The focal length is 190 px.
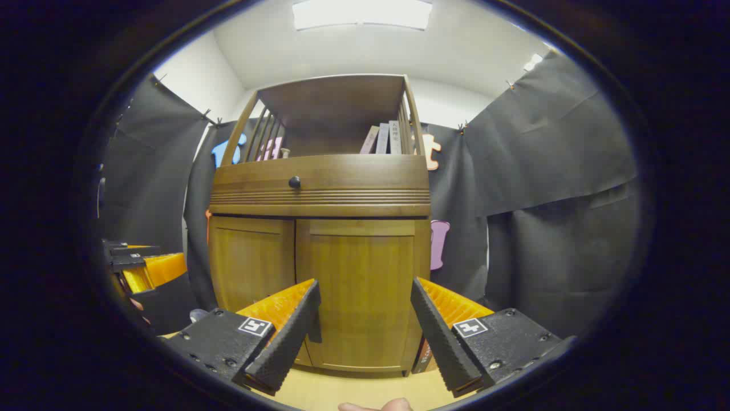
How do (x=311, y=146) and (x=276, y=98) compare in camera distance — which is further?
(x=311, y=146)

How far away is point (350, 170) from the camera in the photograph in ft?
1.17

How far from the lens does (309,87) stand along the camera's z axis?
52.8 centimetres

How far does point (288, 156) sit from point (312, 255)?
62.5 centimetres

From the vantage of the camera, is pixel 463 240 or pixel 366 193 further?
pixel 463 240

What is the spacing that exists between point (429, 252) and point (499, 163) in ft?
2.56

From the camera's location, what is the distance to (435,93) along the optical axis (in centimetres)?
128.2

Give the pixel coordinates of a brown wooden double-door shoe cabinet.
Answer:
(319,251)

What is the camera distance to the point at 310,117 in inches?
28.33

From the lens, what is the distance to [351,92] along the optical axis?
57.6 cm

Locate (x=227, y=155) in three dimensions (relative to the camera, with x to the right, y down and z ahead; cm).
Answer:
(-40.6, -18.1, 39.9)

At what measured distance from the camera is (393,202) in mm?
341

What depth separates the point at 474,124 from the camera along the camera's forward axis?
94.3cm

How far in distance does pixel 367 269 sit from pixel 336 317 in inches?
5.26

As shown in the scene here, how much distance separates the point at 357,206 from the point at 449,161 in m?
0.96

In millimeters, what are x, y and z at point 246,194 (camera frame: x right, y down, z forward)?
(-270, -40, 349)

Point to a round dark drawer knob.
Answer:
[294, 182]

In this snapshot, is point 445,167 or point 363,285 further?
point 445,167

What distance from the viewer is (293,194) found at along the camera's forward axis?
0.35 metres
